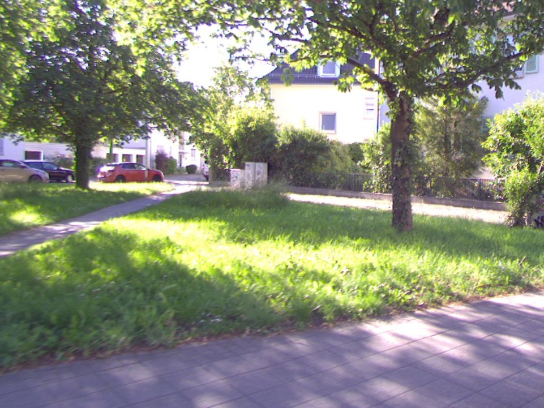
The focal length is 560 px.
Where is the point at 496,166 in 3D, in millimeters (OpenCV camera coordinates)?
(7855, -1237, 18723)

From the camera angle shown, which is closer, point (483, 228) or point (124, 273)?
point (124, 273)

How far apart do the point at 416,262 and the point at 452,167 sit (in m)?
16.6

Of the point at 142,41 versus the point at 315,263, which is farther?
the point at 142,41

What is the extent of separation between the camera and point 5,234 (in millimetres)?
11224

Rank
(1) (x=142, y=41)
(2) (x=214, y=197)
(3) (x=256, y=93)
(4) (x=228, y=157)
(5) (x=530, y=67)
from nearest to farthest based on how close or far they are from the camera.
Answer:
(1) (x=142, y=41) → (2) (x=214, y=197) → (5) (x=530, y=67) → (4) (x=228, y=157) → (3) (x=256, y=93)

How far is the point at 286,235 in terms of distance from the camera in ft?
33.0

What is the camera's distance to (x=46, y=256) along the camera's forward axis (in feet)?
23.4

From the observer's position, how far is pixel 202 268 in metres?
6.82

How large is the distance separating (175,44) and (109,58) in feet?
46.2

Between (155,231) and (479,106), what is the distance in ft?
53.8

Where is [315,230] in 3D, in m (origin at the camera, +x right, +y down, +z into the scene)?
(0.86, 0.48, 10.85)

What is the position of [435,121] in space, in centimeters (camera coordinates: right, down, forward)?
(698, -339, 2330)

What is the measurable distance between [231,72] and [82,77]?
50.6ft

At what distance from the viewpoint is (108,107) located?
24.8 meters

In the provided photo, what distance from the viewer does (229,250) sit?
829cm

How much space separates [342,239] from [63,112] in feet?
61.6

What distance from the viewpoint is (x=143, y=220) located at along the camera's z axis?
40.5ft

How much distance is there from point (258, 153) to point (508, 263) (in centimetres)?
2468

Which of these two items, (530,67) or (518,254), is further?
(530,67)

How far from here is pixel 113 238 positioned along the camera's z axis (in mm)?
9585

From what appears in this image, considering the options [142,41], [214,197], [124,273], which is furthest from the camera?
[214,197]

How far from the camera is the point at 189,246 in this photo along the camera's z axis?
867 cm
